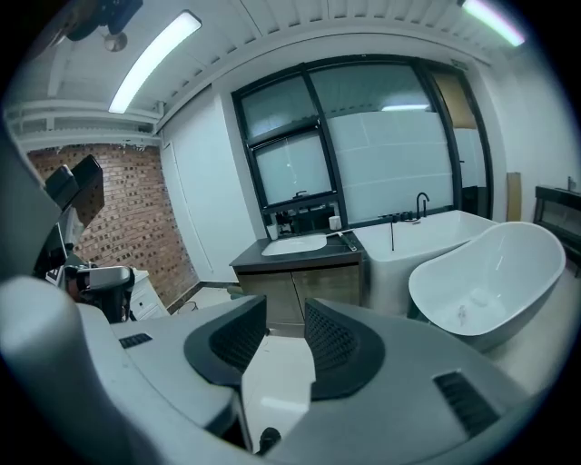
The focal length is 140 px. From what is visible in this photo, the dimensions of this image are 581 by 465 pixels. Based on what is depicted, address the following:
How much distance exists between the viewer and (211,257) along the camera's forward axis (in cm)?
174.1

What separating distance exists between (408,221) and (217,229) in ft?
7.256

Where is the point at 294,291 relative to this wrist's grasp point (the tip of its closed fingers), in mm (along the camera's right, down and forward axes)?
(49, 310, 673)

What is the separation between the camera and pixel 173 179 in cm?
153.8

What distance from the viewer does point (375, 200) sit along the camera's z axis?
1.380 metres

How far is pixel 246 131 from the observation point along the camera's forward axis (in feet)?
4.776

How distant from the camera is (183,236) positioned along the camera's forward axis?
1.802 meters

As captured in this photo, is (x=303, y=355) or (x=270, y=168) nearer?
(x=303, y=355)

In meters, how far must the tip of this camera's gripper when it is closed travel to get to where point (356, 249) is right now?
0.619

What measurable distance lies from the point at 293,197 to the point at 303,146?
0.590 m

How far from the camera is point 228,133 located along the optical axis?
1.173 meters

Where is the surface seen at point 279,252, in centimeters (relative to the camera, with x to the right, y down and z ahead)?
(-5.3, 13.8, 83.7)

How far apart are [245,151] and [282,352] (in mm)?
2013

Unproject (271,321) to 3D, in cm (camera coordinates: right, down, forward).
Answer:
(-12.0, 69.7, 92.6)

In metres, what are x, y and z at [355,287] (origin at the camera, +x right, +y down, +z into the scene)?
(0.376, 0.315, 0.681)

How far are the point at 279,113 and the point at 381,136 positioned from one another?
3.922 feet

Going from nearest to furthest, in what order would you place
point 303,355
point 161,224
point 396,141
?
point 303,355 < point 396,141 < point 161,224

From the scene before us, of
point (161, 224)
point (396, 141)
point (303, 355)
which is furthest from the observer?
point (161, 224)

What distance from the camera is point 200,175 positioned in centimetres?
139.8

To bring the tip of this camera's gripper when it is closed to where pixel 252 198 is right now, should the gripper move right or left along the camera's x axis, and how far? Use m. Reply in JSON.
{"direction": "left", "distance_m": 0.391}

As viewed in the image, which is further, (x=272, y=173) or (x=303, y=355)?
(x=272, y=173)

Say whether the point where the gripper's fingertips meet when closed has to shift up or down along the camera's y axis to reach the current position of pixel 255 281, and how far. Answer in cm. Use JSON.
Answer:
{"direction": "down", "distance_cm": 26.7}

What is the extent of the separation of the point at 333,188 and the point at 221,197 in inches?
48.85

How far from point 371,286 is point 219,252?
1713 millimetres

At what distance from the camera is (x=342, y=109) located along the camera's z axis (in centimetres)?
114.8

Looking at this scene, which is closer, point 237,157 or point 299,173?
point 237,157

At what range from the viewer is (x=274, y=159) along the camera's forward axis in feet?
4.891
